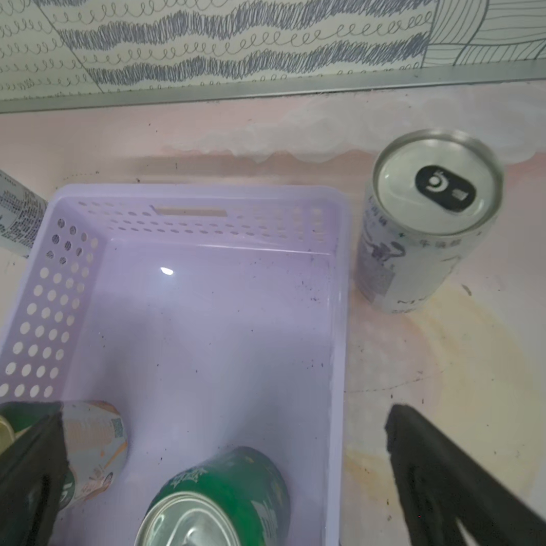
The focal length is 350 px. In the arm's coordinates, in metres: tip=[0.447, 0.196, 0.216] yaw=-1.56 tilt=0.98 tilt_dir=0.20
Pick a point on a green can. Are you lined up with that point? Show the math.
Green can: at (223, 504)
Spot straight below the gripper: (294, 429)
Gap right in the picture ≈ -0.025 m
Gap up in the picture ≈ -0.030 m
Picture right, in the arm's axes = (cos(yaw), sin(yaw)) = (cos(-1.56), sin(-1.56)) = (0.011, -1.000)
Picture up, in the arm's axes = (-sin(yaw), cos(yaw)) = (1.000, 0.011)
Move = gap right × picture right + gap up × picture up = -0.025 × (0.011, -1.000) + (-0.030) × (1.000, 0.011) = (-0.030, 0.025) m
Goal = tip + move = (0.447, 0.196) + (-0.030, 0.025) = (0.417, 0.221) m
Length of the move = √((-0.030)² + 0.025²) = 0.039 m
Lined up (within 0.02 m)? 0.039 ≥ 0.02, so no
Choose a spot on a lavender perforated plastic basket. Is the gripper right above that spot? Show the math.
Lavender perforated plastic basket: at (179, 313)
Spot straight below the gripper: (294, 429)
Gap right in the picture ≈ -0.098 m
Gap up in the picture ≈ 0.088 m
Picture right, in the arm's axes = (cos(yaw), sin(yaw)) = (cos(-1.56), sin(-1.56)) = (0.011, -1.000)
Picture up, in the arm's axes = (-sin(yaw), cos(yaw)) = (1.000, 0.011)
Move = gap right × picture right + gap up × picture up = -0.098 × (0.011, -1.000) + 0.088 × (1.000, 0.011) = (0.087, 0.099) m
Goal = tip + move = (0.447, 0.196) + (0.087, 0.099) = (0.534, 0.295) m
Length of the move = √(0.087² + 0.099²) = 0.132 m
Lined up (within 0.02 m)? 0.132 ≥ 0.02, so no
